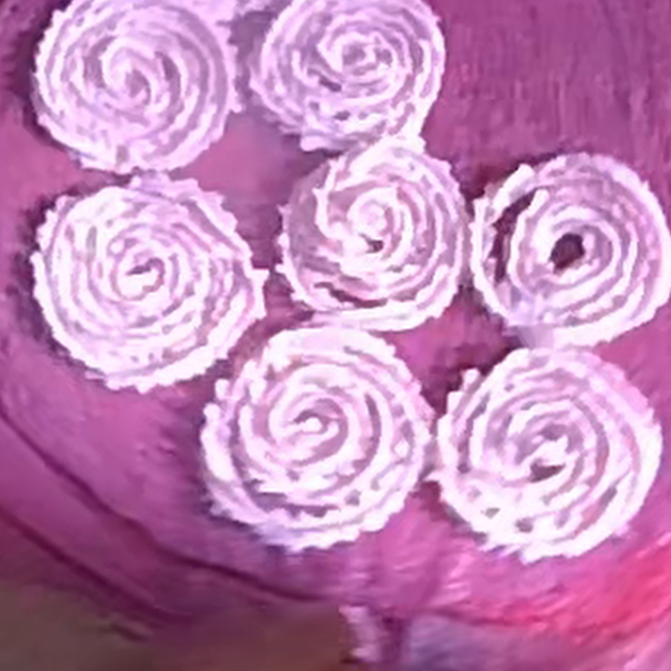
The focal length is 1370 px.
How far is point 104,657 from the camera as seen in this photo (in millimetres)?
482

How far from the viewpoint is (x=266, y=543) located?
47.6 cm

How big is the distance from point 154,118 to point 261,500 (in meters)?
0.159

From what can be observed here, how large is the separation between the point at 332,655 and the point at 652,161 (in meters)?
0.226

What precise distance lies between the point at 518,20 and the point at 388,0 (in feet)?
0.178

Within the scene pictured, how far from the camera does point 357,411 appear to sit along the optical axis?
494 mm

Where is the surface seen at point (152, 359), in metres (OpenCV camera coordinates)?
(-0.066, 0.008, 0.503)

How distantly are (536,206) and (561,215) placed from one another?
10 mm

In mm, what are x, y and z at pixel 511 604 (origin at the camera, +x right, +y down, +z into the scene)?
(60, 91, 473)

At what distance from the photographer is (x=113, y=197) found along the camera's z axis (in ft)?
1.722

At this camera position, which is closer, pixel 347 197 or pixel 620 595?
pixel 620 595

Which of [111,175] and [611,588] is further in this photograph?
[111,175]

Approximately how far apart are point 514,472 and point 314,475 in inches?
2.75

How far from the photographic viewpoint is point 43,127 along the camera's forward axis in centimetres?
53.0

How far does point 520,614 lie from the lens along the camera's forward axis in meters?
0.473

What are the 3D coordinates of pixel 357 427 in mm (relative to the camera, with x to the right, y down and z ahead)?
(8, 32, 491)

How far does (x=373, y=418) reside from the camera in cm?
49.2

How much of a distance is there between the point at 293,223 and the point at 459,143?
2.91 inches

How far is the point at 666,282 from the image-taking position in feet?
1.670

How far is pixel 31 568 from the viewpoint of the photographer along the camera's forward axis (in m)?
0.490

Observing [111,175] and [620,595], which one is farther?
[111,175]
